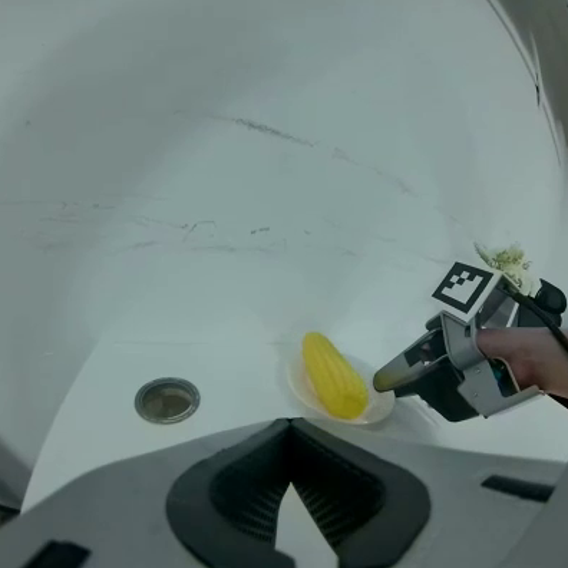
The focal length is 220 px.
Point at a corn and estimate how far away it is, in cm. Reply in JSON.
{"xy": [342, 390], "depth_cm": 24.3}
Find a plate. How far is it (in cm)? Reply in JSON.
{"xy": [303, 387], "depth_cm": 28.1}
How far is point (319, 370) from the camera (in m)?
0.28
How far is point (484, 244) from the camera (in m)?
0.52
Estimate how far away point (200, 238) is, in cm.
26.2
